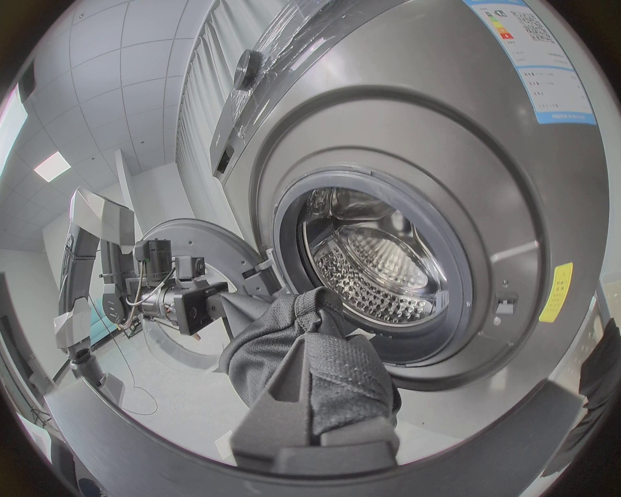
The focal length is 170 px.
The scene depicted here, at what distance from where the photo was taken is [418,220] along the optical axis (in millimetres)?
128

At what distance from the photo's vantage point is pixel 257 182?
0.282 m

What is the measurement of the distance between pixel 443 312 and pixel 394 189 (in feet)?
0.693

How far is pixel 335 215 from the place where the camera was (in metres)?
0.581

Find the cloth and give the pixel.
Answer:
(310, 355)

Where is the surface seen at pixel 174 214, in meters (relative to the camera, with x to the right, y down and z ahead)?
(-3.077, -0.747, 3.065)

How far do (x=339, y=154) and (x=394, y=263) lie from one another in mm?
439

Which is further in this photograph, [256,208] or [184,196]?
[184,196]

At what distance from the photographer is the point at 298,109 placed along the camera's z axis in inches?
5.85

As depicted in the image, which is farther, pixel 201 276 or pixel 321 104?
pixel 201 276

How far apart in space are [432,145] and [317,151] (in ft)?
0.388

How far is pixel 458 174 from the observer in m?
0.092

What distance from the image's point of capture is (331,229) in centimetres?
58.4

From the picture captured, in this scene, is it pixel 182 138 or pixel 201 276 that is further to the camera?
pixel 182 138

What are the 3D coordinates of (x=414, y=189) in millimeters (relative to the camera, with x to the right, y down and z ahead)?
(85, -48, 123)

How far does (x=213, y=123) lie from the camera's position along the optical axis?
4.033ft

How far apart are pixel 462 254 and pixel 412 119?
0.375 feet

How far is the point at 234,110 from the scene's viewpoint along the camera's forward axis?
0.213 metres
